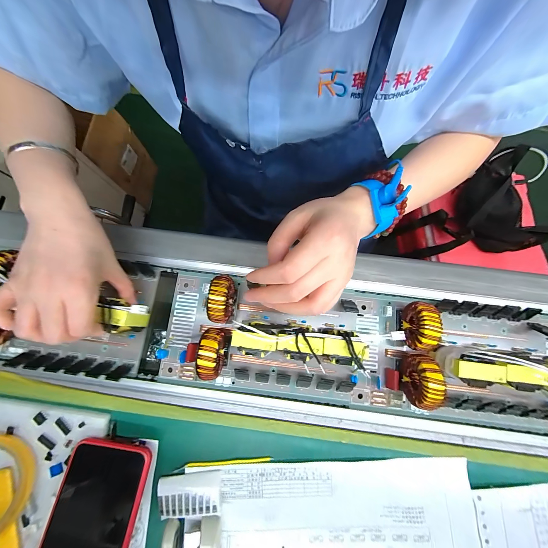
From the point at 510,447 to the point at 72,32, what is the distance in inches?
22.74

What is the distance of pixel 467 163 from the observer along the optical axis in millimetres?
263

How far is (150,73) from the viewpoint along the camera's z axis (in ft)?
0.758

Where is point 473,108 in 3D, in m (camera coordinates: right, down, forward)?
(0.180, -0.149, 0.214)

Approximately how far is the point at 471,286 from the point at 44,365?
0.507 m

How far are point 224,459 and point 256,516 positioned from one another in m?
0.062

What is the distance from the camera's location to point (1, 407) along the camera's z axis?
251mm

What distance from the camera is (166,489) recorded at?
0.787 feet

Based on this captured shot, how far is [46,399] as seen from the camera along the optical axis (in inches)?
10.15

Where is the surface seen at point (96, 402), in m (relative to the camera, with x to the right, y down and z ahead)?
(-0.193, 0.140, 0.258)

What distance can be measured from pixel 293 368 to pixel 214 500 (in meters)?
0.146

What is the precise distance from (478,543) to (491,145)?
1.335ft

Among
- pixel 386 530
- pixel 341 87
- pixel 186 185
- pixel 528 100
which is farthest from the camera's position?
pixel 186 185

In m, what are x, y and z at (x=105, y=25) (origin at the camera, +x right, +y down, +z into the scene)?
(-0.137, -0.201, 0.192)

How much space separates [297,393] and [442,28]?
330 mm

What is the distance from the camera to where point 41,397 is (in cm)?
25.9

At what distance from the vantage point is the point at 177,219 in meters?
1.317

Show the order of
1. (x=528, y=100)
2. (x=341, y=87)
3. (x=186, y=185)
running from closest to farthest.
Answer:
(x=341, y=87) → (x=528, y=100) → (x=186, y=185)

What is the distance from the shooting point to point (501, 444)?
25.2cm

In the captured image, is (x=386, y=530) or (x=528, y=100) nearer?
(x=528, y=100)

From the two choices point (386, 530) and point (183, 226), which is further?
point (183, 226)

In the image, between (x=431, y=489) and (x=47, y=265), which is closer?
(x=47, y=265)

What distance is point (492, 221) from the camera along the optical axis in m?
0.530
